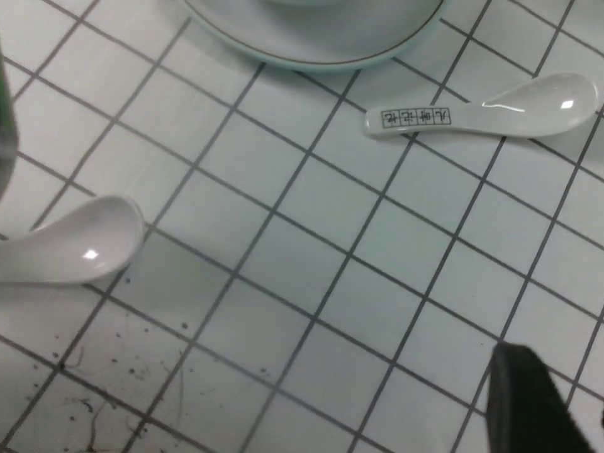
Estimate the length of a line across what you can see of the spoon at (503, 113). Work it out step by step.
Actual size ~ 12.1 cm
Opposite edges: (390, 135), (596, 96)
Size in pixels = sqrt((596 - 390)**2 + (135 - 96)**2) = 210 px
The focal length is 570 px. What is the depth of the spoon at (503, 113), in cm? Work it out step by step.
Distance = focal length * actual size / size in pixels = 570 * 12.1 / 210 = 32.8 cm
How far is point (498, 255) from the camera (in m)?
0.329
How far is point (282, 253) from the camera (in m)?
0.306
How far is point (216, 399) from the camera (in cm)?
28.4
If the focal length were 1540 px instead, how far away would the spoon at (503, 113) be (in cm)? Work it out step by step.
Distance = focal length * actual size / size in pixels = 1540 * 12.1 / 210 = 88.7 cm
